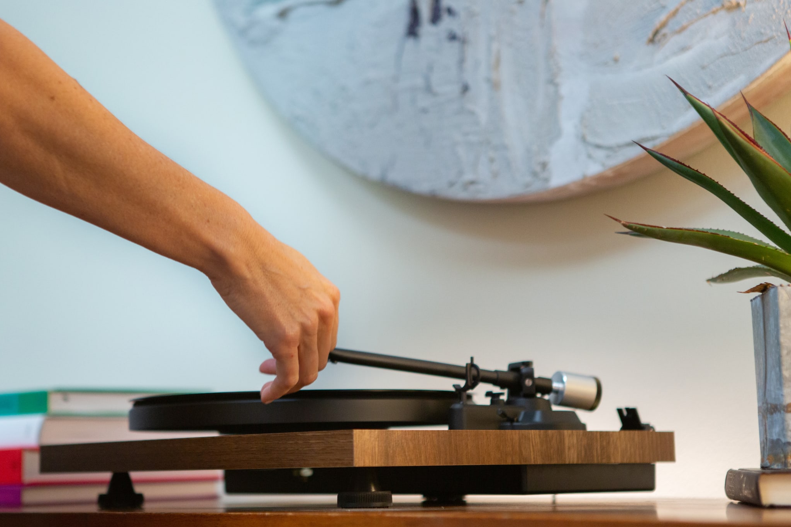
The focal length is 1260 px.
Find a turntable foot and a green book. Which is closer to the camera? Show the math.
Turntable foot: pixel (364, 499), depth ≈ 96.9 cm
Green book: pixel (61, 402), depth ≈ 137.8 cm
Comparison: 96.9 < 137.8
Closer to the camera: turntable foot
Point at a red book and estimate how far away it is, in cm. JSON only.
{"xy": [32, 474], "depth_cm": 132.3}
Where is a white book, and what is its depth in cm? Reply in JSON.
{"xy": [59, 430], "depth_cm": 136.4}
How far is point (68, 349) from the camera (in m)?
1.699
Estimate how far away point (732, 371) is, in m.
1.259
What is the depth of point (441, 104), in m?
1.386
